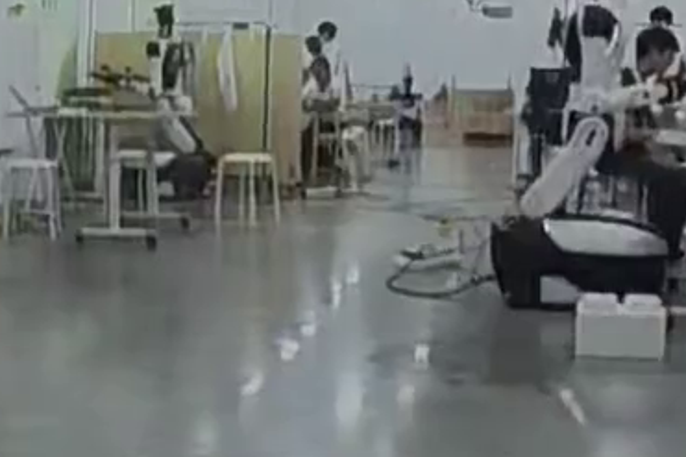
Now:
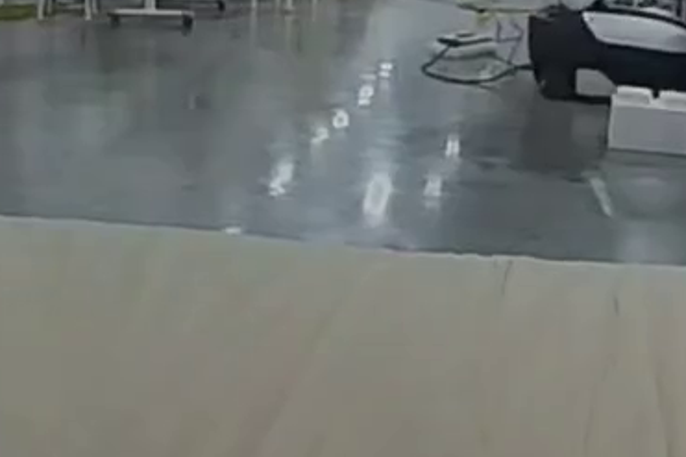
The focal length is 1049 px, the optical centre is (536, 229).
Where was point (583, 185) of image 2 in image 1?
[552, 396]
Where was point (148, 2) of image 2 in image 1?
[113, 221]
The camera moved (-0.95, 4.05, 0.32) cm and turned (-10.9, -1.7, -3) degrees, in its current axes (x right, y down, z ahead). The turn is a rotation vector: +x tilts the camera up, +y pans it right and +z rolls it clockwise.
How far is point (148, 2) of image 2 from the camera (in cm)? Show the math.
In image 1: (113, 221)
Lens distortion: too large to triangulate
Estimated depth: about 550.9 cm
